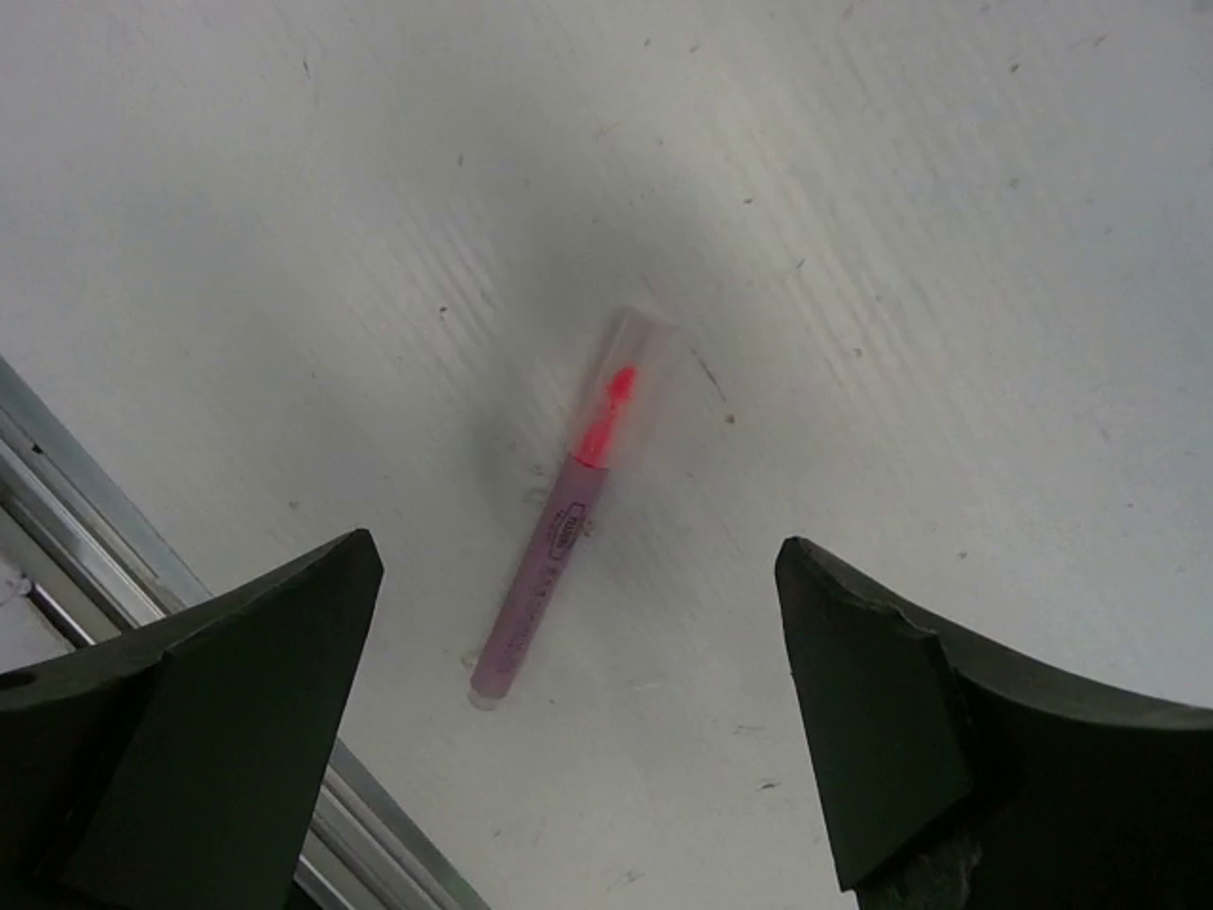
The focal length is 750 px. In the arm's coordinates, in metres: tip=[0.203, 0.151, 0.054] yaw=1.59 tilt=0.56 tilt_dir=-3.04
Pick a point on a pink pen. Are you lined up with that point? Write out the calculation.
Pink pen: pixel (616, 380)
Where the gripper would land: (589, 485)
Gap right in the picture ≈ 0.006 m
Gap up in the picture ≈ 0.026 m
Picture right, in the arm's axes = (cos(yaw), sin(yaw)) = (cos(1.59), sin(1.59)) = (-0.019, 1.000)
Picture up, in the arm's axes = (-sin(yaw), cos(yaw)) = (-1.000, -0.019)
Move = gap right × picture right + gap up × picture up = 0.006 × (-0.019, 1.000) + 0.026 × (-1.000, -0.019) = (-0.026, 0.006) m
Goal = tip + move = (0.203, 0.151) + (-0.026, 0.006) = (0.177, 0.157) m
Distance to move = √((-0.026)² + 0.006²) = 0.027 m
Lined up (within 0.02 m)? 0.027 ≥ 0.02, so no
